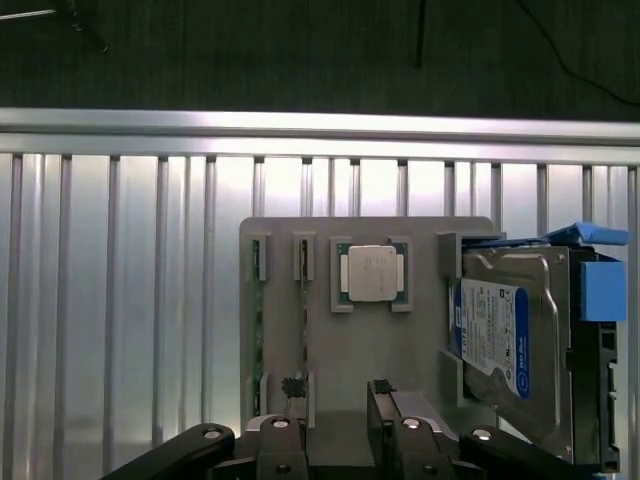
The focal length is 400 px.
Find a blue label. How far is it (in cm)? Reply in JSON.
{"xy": [523, 385], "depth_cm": 20.7}
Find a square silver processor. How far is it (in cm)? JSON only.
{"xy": [372, 262], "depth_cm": 30.5}
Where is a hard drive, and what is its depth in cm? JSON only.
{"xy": [538, 360], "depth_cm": 19.4}
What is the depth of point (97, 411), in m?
0.32
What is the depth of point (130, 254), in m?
0.32
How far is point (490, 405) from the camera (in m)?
0.24
